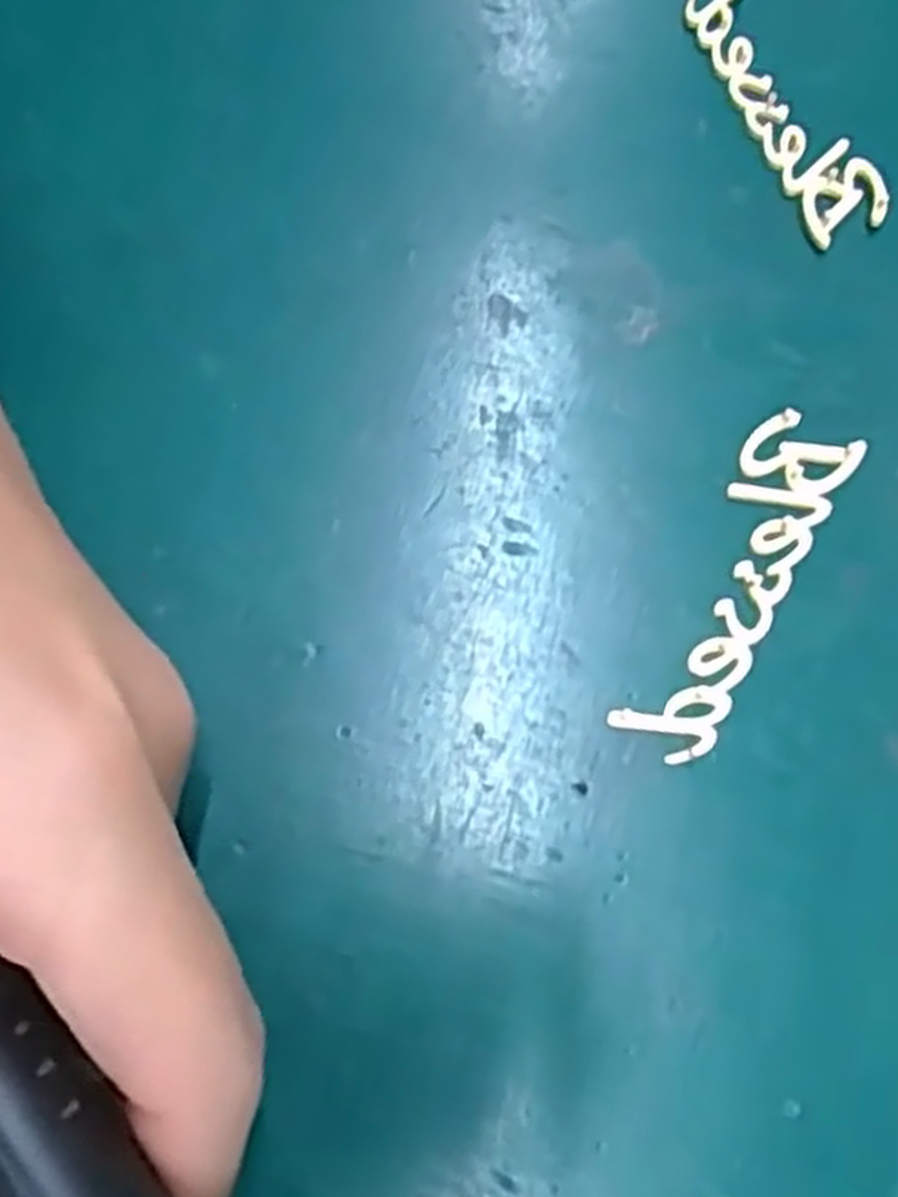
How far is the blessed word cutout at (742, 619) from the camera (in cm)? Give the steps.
Endpoints: (827, 442), (663, 761)
Physical span ≈ 6.0 cm
Apparent span = √((827 - 663)² + (761 - 442)²) = 359 px
Focal length ≈ 1080 px
Depth = focal length × physical span / apparent span = 1080 × 6.0 / 359 = 18.1 cm
